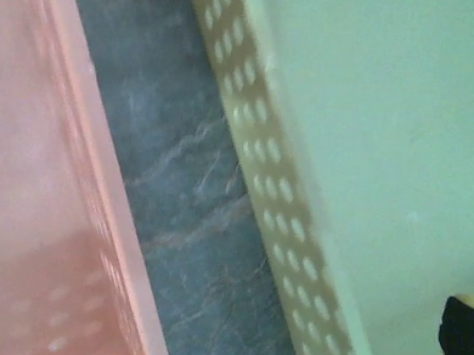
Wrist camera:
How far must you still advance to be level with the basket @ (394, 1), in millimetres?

I'd say 185 millimetres.

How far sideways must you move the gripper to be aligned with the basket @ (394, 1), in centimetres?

Roughly 9.6 centimetres right.

